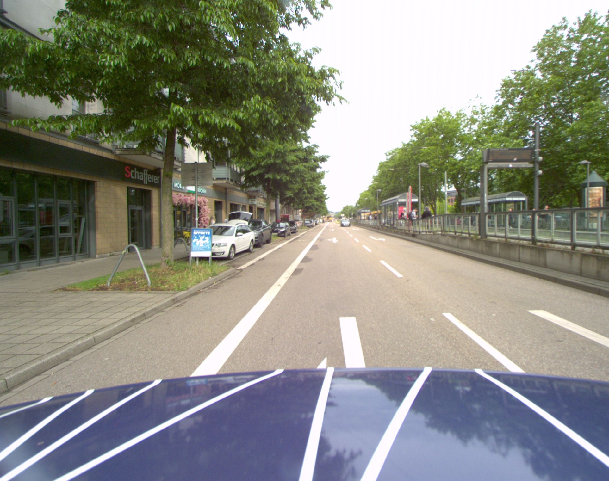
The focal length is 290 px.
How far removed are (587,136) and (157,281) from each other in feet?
113

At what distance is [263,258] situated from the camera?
529 inches

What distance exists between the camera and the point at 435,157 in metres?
38.8

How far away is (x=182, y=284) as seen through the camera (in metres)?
7.51

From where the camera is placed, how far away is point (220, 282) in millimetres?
8315

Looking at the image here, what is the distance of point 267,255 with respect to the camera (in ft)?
47.7

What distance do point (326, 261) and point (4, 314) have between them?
28.2ft

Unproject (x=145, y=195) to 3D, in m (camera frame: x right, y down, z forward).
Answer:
(-7.80, -2.26, 15.05)

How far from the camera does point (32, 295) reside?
6992 millimetres

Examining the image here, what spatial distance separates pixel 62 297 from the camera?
22.5 ft

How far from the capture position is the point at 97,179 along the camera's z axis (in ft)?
38.2

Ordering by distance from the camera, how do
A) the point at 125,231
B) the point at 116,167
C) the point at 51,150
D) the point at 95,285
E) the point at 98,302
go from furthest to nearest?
1. the point at 125,231
2. the point at 116,167
3. the point at 51,150
4. the point at 95,285
5. the point at 98,302

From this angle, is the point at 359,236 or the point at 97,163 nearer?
the point at 97,163

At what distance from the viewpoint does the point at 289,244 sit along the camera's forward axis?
783 inches

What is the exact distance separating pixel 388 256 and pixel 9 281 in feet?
39.0

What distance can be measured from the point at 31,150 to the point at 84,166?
1755mm

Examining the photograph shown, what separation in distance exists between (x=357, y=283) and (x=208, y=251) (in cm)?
489

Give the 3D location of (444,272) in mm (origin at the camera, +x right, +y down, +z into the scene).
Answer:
(4194, 945, 8234)

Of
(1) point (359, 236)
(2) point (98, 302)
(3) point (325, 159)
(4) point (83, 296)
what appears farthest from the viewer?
(1) point (359, 236)

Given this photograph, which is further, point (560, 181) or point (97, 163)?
point (560, 181)

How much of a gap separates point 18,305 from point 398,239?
18.2 m

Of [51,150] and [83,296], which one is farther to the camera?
[51,150]

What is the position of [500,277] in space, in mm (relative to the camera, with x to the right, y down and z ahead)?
(5204, 969, 7215)
